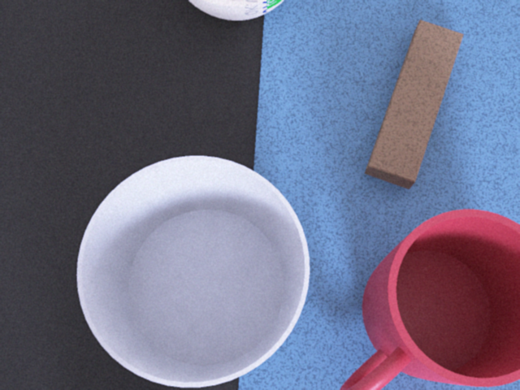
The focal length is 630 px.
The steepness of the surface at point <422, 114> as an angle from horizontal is 0 deg.
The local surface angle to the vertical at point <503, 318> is 2 deg.
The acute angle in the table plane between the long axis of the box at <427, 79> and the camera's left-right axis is 69 deg.
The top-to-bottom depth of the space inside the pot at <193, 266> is 80 mm.
